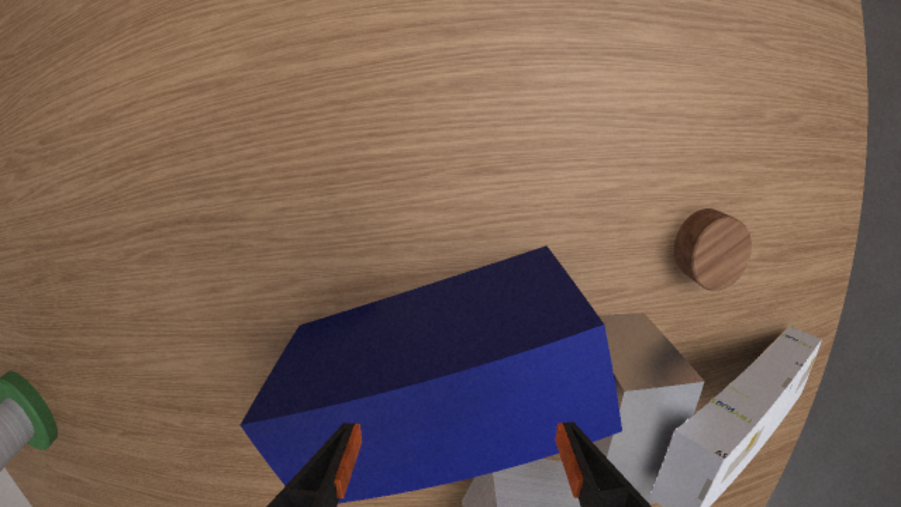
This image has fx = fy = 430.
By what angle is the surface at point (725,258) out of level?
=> approximately 0 degrees
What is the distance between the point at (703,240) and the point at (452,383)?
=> approximately 0.161 meters
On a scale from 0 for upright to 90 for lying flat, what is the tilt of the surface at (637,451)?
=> approximately 90 degrees
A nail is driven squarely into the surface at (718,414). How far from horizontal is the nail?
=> approximately 0 degrees
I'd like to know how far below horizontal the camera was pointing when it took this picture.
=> approximately 71 degrees
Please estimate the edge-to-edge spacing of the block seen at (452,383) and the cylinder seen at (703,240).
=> approximately 0.076 meters
